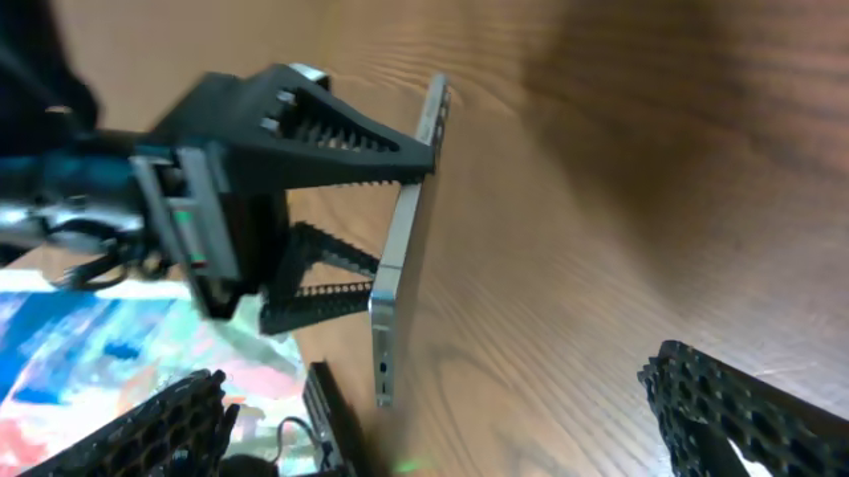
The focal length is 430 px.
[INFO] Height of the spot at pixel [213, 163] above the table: 204 millimeters
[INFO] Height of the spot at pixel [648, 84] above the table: 0 millimeters
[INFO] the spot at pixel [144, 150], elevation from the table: 224 millimeters
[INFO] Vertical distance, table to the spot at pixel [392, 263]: 152 millimeters
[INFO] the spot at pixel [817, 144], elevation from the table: 0 millimeters
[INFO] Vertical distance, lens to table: 215 millimeters
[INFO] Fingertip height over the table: 163 millimeters
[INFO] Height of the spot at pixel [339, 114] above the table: 160 millimeters
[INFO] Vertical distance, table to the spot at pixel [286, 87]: 181 millimeters
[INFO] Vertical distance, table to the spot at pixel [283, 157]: 184 millimeters
